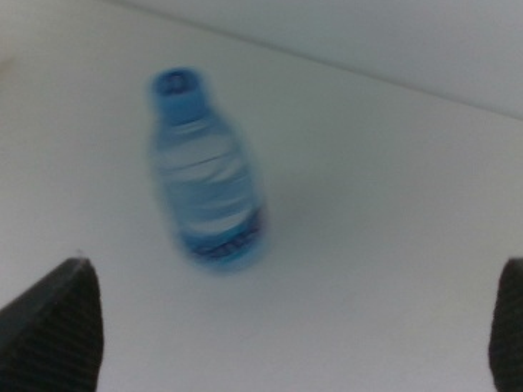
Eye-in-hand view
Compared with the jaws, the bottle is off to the left.
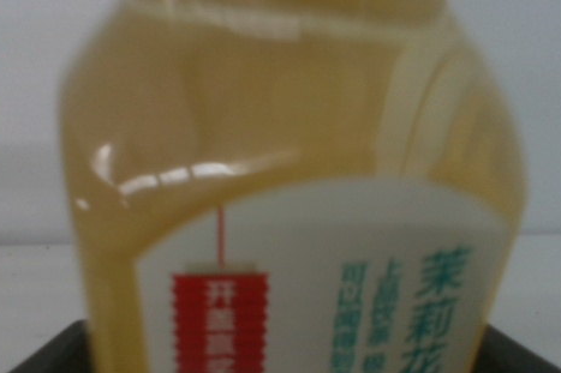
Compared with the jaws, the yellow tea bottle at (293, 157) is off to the right.
